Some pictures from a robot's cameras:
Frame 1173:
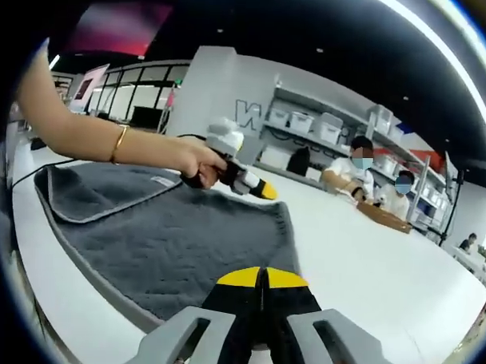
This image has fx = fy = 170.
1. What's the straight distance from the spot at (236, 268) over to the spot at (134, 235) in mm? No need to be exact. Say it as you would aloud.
one hundred twenty-two millimetres
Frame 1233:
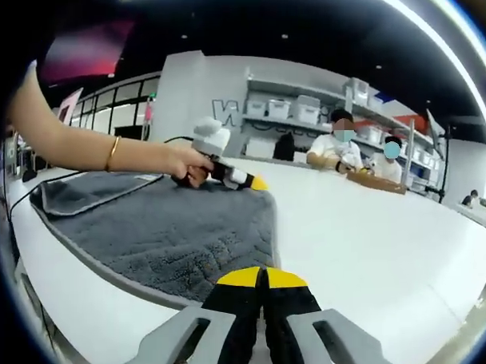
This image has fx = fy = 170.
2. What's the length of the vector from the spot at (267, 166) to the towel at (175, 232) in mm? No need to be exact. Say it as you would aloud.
seven hundred ninety-two millimetres
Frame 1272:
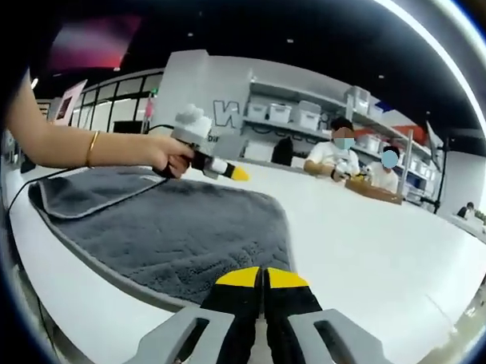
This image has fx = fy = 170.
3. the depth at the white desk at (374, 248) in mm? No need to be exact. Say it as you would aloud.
one hundred eighty-five millimetres
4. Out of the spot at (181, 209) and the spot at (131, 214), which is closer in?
the spot at (131, 214)
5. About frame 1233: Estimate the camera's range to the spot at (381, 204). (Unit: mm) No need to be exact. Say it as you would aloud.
three hundred sixty-six millimetres
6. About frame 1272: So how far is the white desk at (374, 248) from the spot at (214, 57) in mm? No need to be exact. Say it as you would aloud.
three thousand four hundred nineteen millimetres
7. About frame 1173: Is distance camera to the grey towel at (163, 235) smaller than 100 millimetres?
no
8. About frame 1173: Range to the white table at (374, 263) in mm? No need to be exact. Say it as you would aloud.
two hundred thirty-seven millimetres
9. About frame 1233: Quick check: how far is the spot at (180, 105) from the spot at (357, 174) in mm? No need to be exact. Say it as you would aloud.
two thousand seven hundred eighty-one millimetres
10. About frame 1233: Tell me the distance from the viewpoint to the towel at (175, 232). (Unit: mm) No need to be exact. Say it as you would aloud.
one hundred fifty-six millimetres
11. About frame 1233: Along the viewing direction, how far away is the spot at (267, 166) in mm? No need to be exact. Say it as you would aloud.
nine hundred ten millimetres
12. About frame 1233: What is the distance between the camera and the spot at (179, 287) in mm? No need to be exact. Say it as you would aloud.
ninety millimetres
